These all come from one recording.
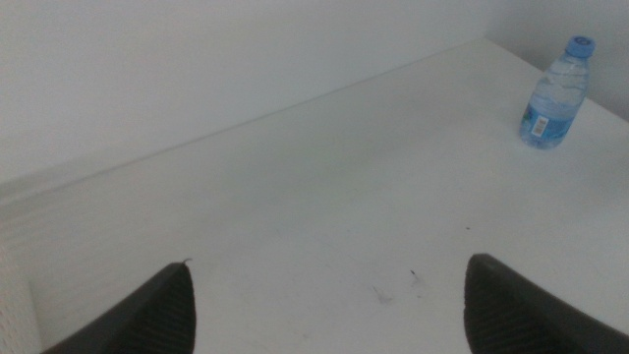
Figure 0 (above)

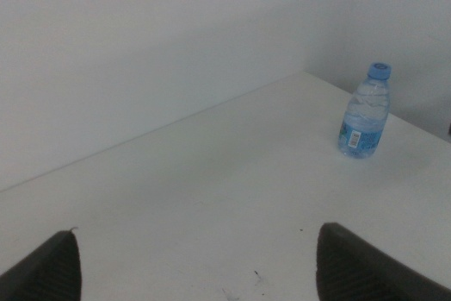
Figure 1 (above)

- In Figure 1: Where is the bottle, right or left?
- Right
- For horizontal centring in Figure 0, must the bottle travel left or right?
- Left
